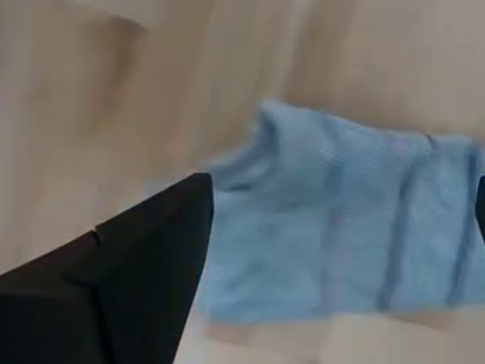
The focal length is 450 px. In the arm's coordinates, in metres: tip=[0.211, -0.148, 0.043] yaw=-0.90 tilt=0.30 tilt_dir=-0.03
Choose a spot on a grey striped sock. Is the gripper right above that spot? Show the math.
Grey striped sock: at (410, 232)
Where the gripper would land: (305, 162)
Offset right in the picture ≈ 0.039 m
Offset up in the picture ≈ -0.027 m
Picture right, in the arm's axes = (cos(yaw), sin(yaw)) = (cos(-0.90), sin(-0.90)) = (0.622, -0.783)
Picture up, in the arm's axes = (-sin(yaw), cos(yaw)) = (0.783, 0.622)
Move = offset right · picture right + offset up · picture up = 0.039 · (0.622, -0.783) + (-0.027) · (0.783, 0.622) = (0.003, -0.047) m
Goal = tip + move = (0.211, -0.148) + (0.003, -0.047) = (0.214, -0.195) m
Distance to move = √(0.003² + (-0.047)²) = 0.047 m
Lined up (within 0.02 m)? 0.047 ≥ 0.02, so no
